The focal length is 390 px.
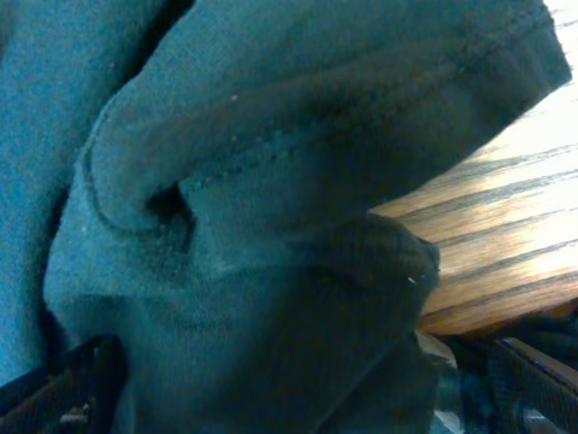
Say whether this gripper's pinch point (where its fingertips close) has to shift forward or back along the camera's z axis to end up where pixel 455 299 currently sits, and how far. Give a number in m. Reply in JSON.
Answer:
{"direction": "forward", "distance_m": 0.019}

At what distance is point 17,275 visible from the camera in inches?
4.41

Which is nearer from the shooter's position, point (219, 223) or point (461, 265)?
point (219, 223)

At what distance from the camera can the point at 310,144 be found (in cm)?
8.2

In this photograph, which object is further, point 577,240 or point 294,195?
point 577,240

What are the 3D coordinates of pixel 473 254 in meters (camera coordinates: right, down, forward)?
(0.053, 0.011, 0.110)

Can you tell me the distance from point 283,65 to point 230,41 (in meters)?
0.01

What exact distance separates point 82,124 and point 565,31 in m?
0.13

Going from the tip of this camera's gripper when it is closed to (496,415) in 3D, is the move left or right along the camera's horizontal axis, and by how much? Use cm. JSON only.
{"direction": "right", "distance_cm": 4.6}

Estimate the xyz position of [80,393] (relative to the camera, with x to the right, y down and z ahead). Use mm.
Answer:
(-43, 36, 81)

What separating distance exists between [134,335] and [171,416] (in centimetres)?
2.1

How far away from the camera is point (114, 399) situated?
95 mm

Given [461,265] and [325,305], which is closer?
[325,305]

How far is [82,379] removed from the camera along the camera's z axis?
0.08 m

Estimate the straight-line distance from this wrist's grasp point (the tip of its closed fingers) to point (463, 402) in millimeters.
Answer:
47

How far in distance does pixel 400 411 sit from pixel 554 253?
0.06 m

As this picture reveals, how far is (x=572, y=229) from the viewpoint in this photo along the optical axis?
0.11 meters

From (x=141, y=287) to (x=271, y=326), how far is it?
3.1cm

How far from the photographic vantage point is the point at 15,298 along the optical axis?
0.371ft

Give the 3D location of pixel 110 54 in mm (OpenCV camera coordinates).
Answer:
(-46, -42, 102)

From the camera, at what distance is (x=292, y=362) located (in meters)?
0.09

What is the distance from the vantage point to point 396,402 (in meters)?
0.10

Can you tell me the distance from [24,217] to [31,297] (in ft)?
0.07

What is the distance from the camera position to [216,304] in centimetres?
9.0

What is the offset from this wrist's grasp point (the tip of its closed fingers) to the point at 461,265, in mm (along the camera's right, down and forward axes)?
(47, -20, 17)
